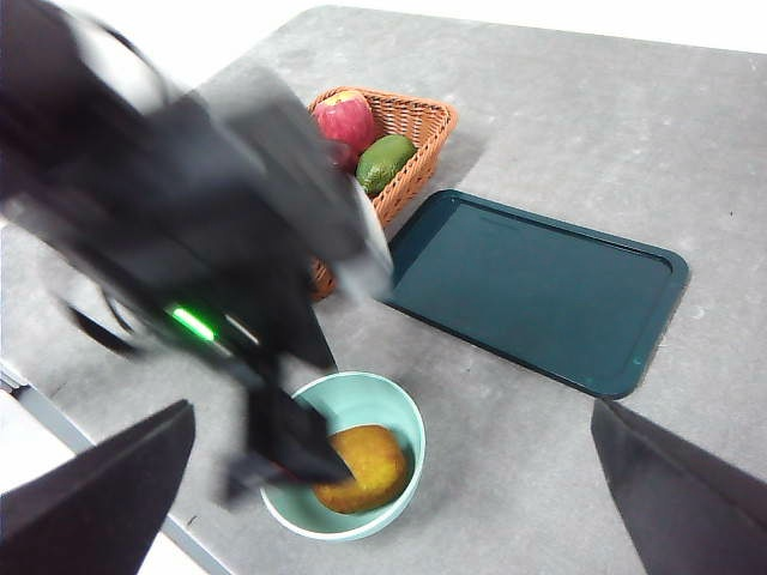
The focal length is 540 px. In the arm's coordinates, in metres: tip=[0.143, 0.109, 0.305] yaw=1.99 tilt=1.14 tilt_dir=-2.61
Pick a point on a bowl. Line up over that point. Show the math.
Bowl: at (352, 398)
Spot straight below the gripper: below the picture
Offset right in the picture ~ -0.091 m
Offset up in the picture ~ 0.165 m
Picture right, in the arm's axes = (cos(yaw), sin(yaw)) = (cos(1.99), sin(1.99)) = (-0.407, 0.913)
Picture up, in the arm's axes = (-sin(yaw), cos(yaw)) = (-0.913, -0.407)
Move = offset right * picture right + offset up * picture up = -0.091 * (-0.407, 0.913) + 0.165 * (-0.913, -0.407) = (-0.114, -0.150) m
New position = tip + move = (0.143, 0.109) + (-0.114, -0.150) = (0.029, -0.041) m
Length of the move = sqrt((-0.114)**2 + (-0.150)**2) = 0.188 m
Lined up to begin with (within 0.02 m)? 0.188 >= 0.02, so no
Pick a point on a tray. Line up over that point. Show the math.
Tray: at (573, 302)
Spot straight below the gripper: below the picture
Offset right in the picture ~ 0.097 m
Offset up in the picture ~ 0.255 m
Picture right, in the arm's axes = (cos(yaw), sin(yaw)) = (cos(1.99), sin(1.99)) = (-0.407, 0.913)
Picture up, in the arm's axes = (-sin(yaw), cos(yaw)) = (-0.913, -0.407)
Move = offset right * picture right + offset up * picture up = 0.097 * (-0.407, 0.913) + 0.255 * (-0.913, -0.407) = (-0.272, -0.015) m
New position = tip + move = (0.143, 0.109) + (-0.272, -0.015) = (-0.129, 0.094) m
Length of the move = sqrt((-0.272)**2 + (-0.015)**2) = 0.272 m
Lined up to begin with (within 0.02 m)? 0.272 >= 0.02, so no
